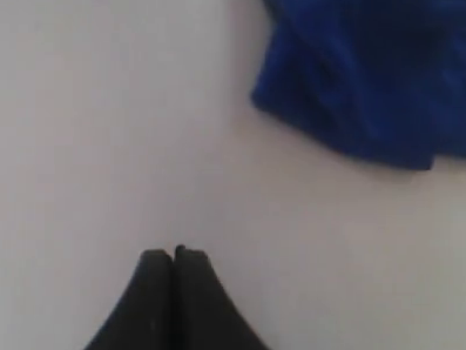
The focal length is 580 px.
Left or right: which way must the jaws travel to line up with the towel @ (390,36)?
right

